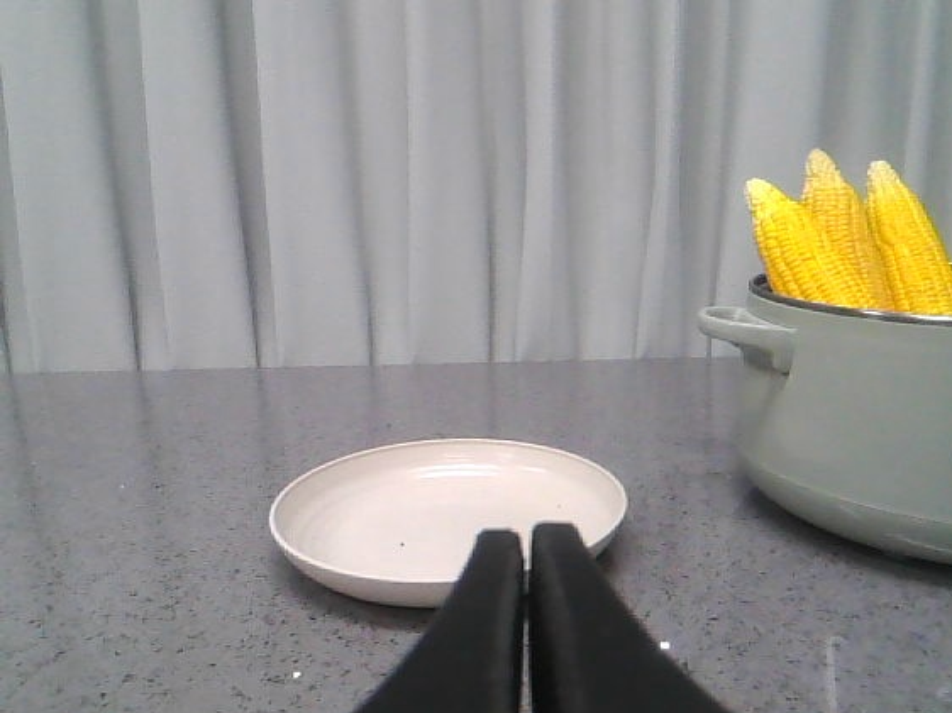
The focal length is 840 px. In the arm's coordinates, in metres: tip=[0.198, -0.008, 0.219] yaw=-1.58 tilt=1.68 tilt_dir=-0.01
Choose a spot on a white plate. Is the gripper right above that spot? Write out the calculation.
White plate: at (444, 510)
Going straight down, the gripper lands: below the picture
Offset right in the picture: about -0.041 m
Offset up in the picture: about 0.346 m
Picture right, in the arm's axes = (cos(yaw), sin(yaw)) = (cos(-1.58), sin(-1.58)) = (-0.009, -1.000)
Picture up, in the arm's axes = (-sin(yaw), cos(yaw)) = (1.000, -0.009)
Move = offset right * picture right + offset up * picture up = -0.041 * (-0.009, -1.000) + 0.346 * (1.000, -0.009) = (0.346, 0.038) m
New position = tip + move = (0.198, -0.008) + (0.346, 0.038) = (0.544, 0.030) m
Distance to move = sqrt(0.346^2 + 0.038^2) = 0.348 m
Lined up (within 0.02 m)? 0.348 >= 0.02, so no
